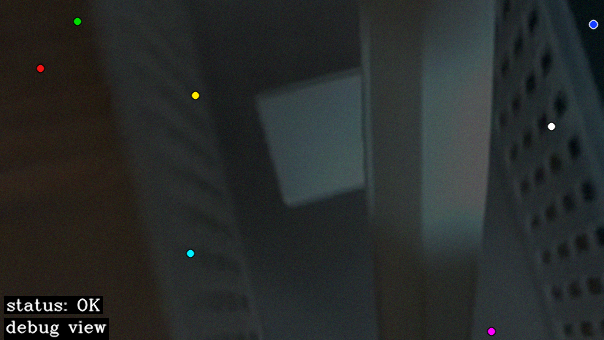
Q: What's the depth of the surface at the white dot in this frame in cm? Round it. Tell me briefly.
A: About 23cm from the camera.
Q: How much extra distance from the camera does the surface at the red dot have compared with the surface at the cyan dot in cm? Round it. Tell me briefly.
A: It's 9cm deeper.
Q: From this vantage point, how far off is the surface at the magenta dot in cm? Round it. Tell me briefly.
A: The surface at the magenta dot sits about 28cm away.
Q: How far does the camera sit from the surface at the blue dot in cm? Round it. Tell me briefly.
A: Approximately 29cm.
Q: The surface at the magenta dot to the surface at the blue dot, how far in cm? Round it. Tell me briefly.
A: It comes to 13cm.
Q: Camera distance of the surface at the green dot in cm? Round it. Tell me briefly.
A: Around 32cm.
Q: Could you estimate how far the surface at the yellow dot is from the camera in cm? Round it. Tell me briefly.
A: The camera is 28cm from the surface at the yellow dot.
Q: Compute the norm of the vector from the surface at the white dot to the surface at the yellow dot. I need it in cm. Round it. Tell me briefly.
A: roughly 13cm
